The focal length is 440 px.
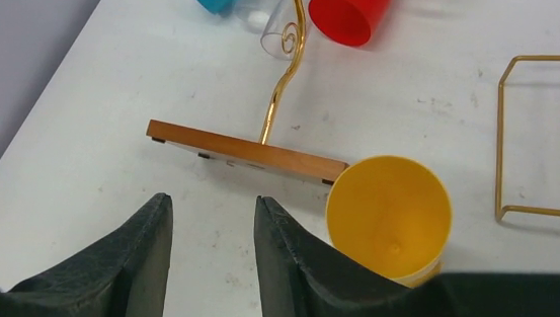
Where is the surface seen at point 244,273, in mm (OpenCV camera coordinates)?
(-40, 127, 487)

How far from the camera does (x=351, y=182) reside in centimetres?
33.2

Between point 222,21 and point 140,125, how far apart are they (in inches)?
7.62

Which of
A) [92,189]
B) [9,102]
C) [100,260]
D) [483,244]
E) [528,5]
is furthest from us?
[9,102]

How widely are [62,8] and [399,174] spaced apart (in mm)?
645

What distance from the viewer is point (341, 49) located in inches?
22.18

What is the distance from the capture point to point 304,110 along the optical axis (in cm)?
54.4

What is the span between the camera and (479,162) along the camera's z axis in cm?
46.8

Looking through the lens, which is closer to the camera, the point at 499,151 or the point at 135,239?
the point at 135,239

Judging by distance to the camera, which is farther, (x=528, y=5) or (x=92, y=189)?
(x=92, y=189)

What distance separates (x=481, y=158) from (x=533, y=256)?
10.1 centimetres

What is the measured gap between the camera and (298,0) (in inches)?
19.17

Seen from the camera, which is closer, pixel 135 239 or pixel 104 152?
pixel 135 239

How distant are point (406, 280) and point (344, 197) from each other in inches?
2.83

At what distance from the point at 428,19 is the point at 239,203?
31.3 centimetres

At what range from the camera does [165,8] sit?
685 millimetres

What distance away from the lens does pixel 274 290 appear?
9.8 cm

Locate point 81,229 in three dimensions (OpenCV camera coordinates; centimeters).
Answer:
(-27.0, 9.7, 57.0)

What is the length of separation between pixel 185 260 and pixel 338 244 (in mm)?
254

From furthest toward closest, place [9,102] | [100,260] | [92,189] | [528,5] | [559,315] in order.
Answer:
[9,102]
[92,189]
[528,5]
[100,260]
[559,315]

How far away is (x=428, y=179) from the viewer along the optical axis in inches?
12.32

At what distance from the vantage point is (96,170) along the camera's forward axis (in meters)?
0.600

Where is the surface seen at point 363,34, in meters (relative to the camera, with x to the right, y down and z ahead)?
(0.097, -0.148, 0.539)
